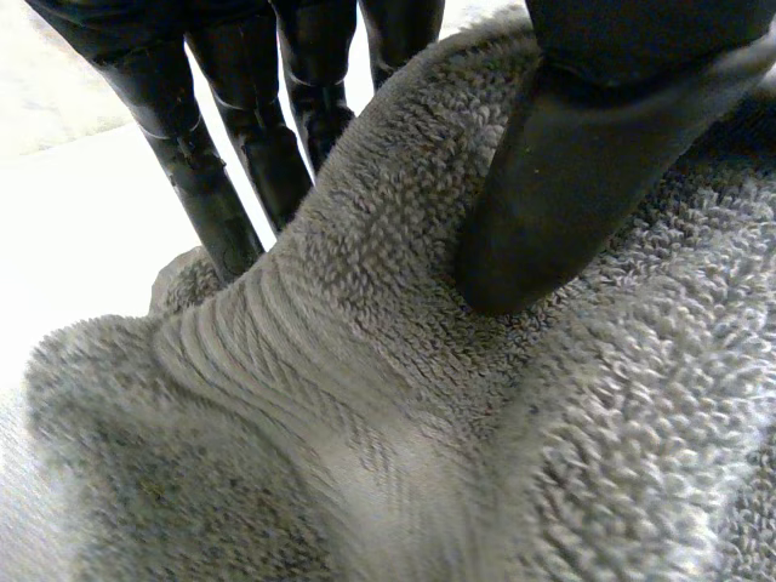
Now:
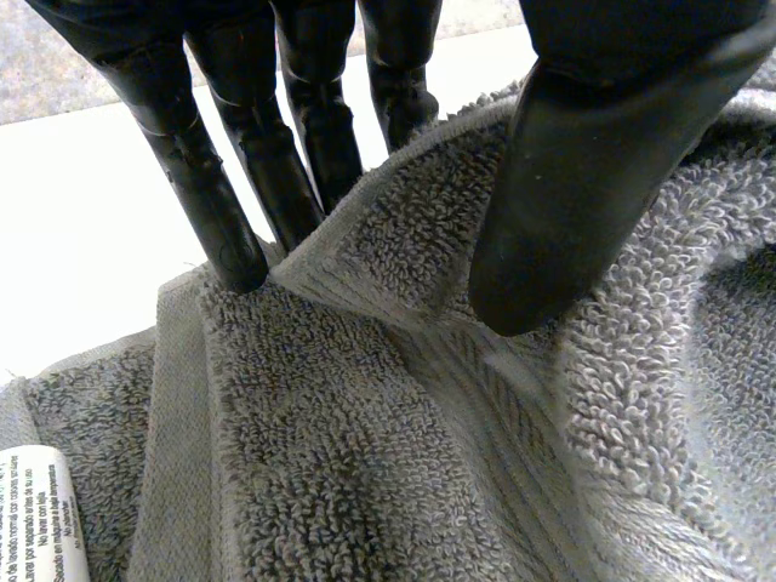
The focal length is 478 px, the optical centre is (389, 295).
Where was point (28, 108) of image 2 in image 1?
out of view
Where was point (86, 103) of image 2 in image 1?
out of view
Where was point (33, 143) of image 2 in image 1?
out of view
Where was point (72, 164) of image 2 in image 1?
out of view
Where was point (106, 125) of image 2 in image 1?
out of view
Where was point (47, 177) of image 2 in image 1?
out of view
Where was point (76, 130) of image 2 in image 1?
out of view
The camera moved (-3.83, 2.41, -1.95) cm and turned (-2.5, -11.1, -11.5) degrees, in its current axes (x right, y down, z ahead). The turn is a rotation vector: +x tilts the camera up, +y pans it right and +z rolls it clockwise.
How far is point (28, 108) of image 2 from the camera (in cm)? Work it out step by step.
Same point in image 1: out of view, so can't triangulate
Estimated depth ≈ 50.9 cm
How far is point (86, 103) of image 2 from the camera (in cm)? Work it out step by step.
Same point in image 1: out of view, so can't triangulate
Estimated depth ≈ 53.1 cm
